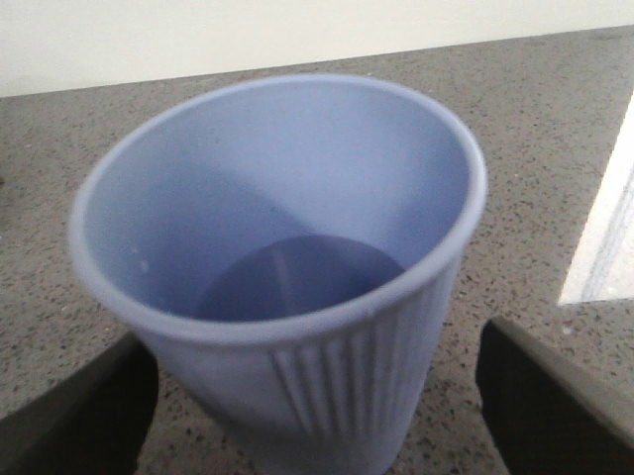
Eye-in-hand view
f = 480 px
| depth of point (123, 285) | 96 mm |
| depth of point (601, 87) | 309 mm |
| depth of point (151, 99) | 356 mm |
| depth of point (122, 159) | 111 mm |
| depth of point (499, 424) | 106 mm |
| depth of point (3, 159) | 320 mm |
